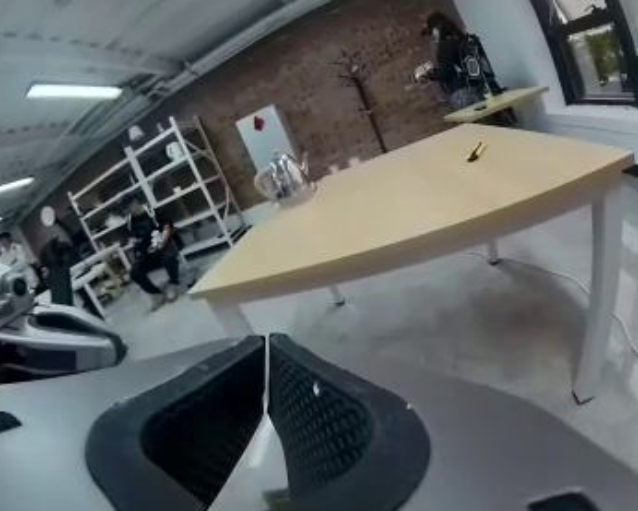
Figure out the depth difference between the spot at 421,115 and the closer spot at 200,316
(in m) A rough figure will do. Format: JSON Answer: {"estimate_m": 1.0}
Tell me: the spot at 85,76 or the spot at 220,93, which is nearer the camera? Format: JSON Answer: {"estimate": "spot at 85,76"}
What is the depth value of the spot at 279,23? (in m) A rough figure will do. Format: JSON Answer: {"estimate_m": 2.6}
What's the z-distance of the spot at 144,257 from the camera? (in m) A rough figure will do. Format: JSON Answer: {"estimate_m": 2.5}
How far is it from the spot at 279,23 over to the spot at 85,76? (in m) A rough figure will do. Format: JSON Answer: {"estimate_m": 2.5}
